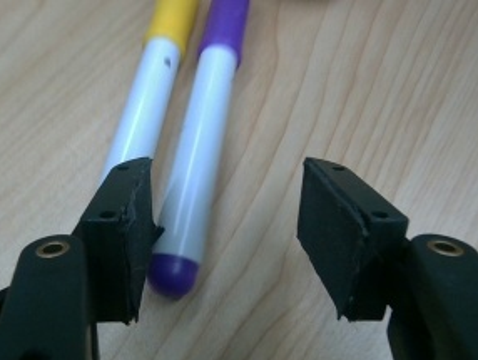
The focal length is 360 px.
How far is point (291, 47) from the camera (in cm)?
15.3
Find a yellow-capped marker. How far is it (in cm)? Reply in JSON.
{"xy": [147, 101], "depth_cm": 12.7}
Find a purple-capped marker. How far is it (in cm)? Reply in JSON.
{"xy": [198, 168], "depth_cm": 11.3}
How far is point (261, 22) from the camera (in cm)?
16.0
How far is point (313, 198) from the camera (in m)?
0.09
